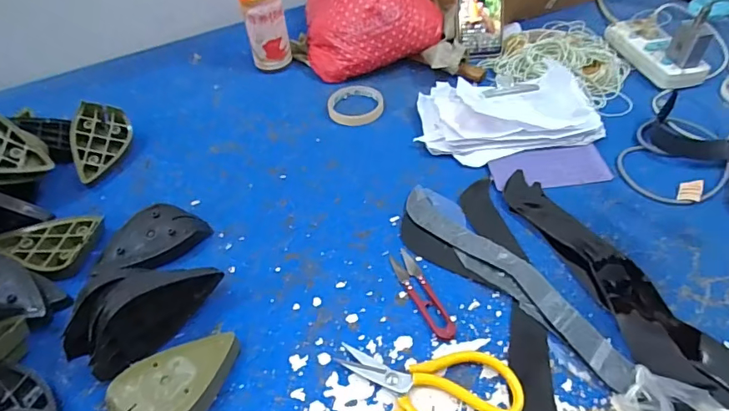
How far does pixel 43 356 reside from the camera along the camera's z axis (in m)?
0.476

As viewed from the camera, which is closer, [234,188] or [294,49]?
[234,188]

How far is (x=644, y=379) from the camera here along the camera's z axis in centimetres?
40.6

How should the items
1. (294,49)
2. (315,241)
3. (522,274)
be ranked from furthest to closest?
(294,49) → (315,241) → (522,274)

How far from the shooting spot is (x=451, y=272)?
0.511 m

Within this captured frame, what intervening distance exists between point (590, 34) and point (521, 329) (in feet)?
1.999

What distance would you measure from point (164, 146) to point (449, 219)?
0.432 meters

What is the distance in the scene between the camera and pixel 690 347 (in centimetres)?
44.6

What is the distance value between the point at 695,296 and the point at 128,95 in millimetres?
848

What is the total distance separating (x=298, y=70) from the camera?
79.8cm

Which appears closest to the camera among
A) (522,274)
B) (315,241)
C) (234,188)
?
(522,274)

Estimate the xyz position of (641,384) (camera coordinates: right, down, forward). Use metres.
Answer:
(0.239, 0.154, 0.403)

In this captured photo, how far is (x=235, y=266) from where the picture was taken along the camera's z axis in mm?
538

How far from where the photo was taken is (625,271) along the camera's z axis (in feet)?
1.613

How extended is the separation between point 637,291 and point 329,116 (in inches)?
18.45

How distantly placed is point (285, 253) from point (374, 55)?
371 millimetres

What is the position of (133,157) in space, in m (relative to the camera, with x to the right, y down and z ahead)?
(-0.332, -0.069, 0.672)

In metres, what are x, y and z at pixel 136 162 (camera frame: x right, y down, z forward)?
(-0.326, -0.061, 0.667)

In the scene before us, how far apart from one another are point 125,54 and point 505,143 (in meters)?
0.723

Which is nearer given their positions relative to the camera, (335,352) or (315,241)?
(335,352)

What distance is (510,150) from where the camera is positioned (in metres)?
0.620

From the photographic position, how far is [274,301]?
50.2 centimetres
